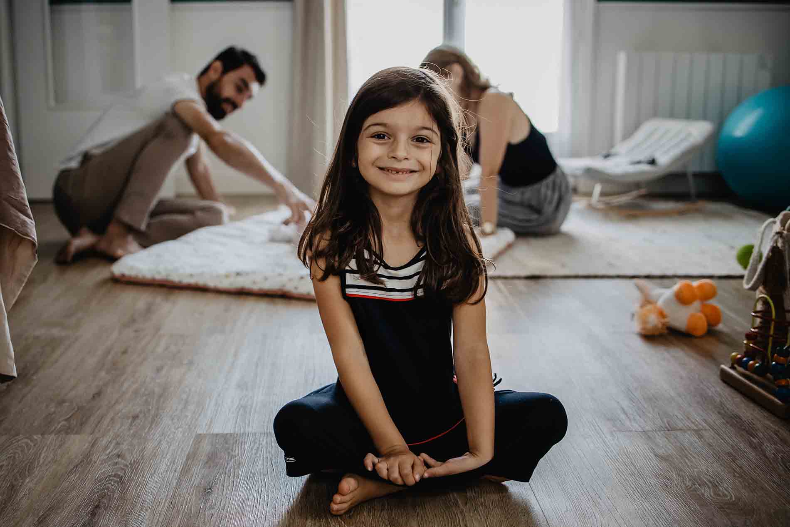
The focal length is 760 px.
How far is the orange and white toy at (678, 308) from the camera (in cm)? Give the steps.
Opposite edges: (633, 315), (722, 313)
True size ≈ 23.1 cm
Size in the image = sqrt((722 - 633)^2 + (315 - 313)^2) = 89 px
Depth = focal length * true size / size in the image = 760 * 23.1 / 89 = 197.3 cm
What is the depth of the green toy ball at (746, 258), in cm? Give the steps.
Opposite edges: (751, 243), (743, 269)
True size ≈ 6.9 cm
Size in the image = sqrt((751 - 743)^2 + (269 - 243)^2) = 27 px
Depth = focal length * true size / size in the image = 760 * 6.9 / 27 = 194.2 cm
